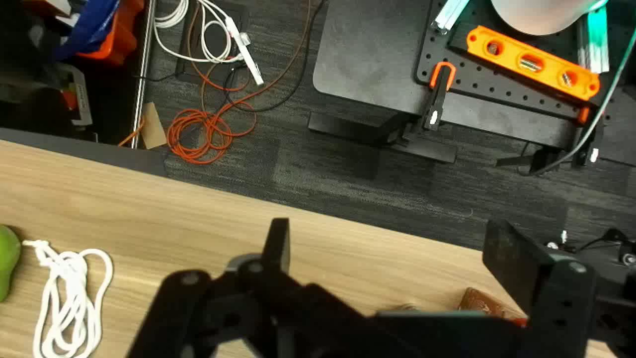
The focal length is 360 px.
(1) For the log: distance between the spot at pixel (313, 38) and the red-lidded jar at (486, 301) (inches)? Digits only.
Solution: 54
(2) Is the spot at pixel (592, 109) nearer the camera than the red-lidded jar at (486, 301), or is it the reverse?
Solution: red-lidded jar at (486, 301)
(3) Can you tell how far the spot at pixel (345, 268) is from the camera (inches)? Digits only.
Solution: 18
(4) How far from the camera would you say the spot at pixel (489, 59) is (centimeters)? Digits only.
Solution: 53
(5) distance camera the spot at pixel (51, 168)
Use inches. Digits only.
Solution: 18
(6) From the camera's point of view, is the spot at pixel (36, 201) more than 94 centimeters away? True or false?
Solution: false
